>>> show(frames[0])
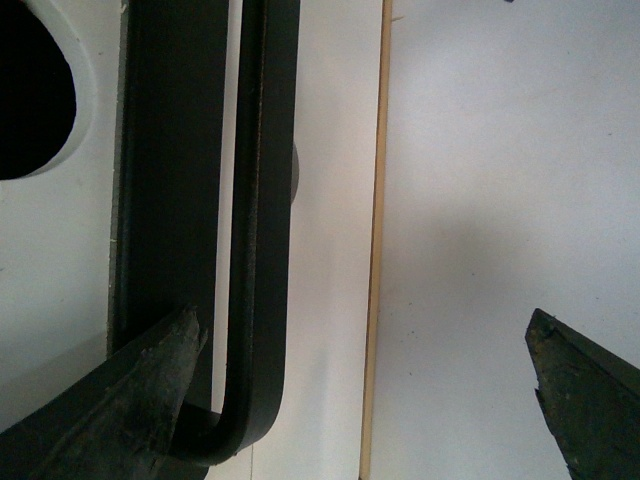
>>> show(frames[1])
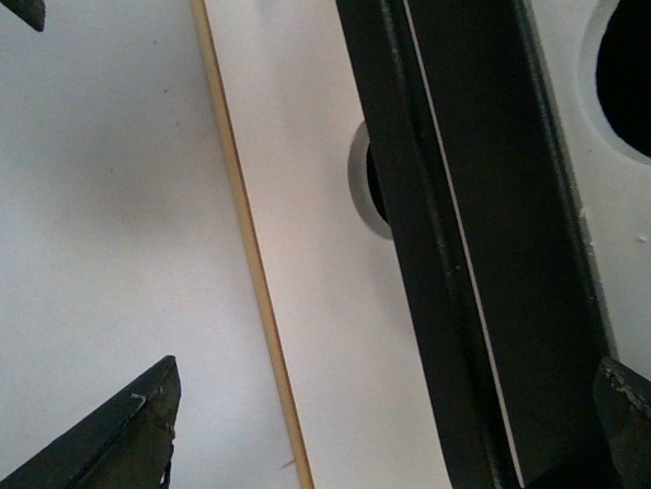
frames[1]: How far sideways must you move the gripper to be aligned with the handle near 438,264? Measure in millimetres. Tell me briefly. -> About 11 millimetres to the right, I think.
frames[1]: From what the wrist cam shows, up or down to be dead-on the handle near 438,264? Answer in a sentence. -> Go up.
